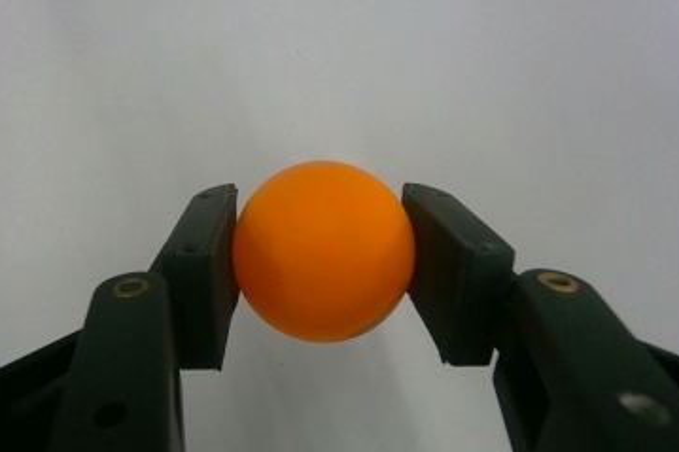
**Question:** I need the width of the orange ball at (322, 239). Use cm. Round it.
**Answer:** 4 centimeters

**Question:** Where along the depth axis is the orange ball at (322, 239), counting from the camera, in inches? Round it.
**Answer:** 3 inches

